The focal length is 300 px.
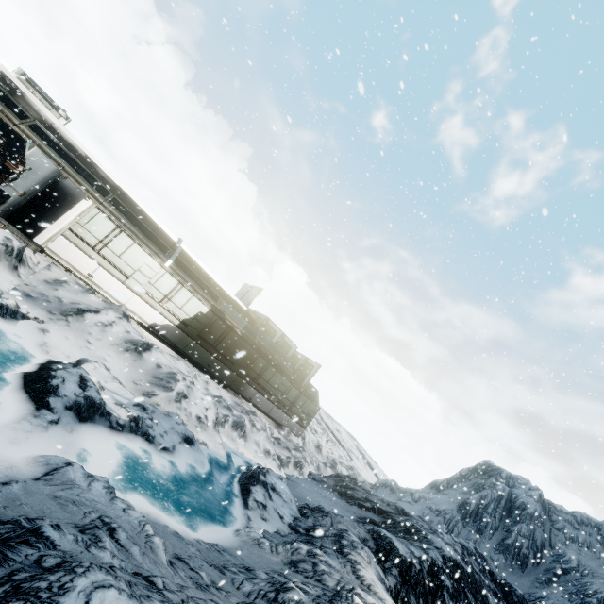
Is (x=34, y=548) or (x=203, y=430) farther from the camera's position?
(x=203, y=430)

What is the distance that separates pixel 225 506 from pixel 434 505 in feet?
90.4

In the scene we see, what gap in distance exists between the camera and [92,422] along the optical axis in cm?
615

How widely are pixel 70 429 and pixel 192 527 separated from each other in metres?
2.99

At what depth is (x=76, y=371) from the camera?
6914mm

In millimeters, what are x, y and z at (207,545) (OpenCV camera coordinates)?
(-1686, 4336, 5367)

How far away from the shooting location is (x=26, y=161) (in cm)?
1099

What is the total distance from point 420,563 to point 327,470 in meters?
11.4

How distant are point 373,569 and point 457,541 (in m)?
13.5

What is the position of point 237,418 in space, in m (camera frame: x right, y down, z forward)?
(-2.84, 5.12, 13.27)

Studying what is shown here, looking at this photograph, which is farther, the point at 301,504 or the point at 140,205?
the point at 140,205

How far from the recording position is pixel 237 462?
12062mm

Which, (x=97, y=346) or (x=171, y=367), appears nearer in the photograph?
(x=97, y=346)

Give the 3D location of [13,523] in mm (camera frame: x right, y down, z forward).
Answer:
(-2566, 1969, 2688)

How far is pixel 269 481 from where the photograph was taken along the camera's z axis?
1100 cm

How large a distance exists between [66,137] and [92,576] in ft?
59.3

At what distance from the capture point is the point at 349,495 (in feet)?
51.9

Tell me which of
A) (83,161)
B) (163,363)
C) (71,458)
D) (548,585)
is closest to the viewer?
(71,458)

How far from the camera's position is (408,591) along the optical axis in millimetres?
8547

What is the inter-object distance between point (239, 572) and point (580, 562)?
3191cm

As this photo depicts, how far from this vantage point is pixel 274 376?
63.1 feet

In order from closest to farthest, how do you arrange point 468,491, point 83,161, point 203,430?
point 203,430 → point 83,161 → point 468,491

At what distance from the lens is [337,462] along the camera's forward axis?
966 inches
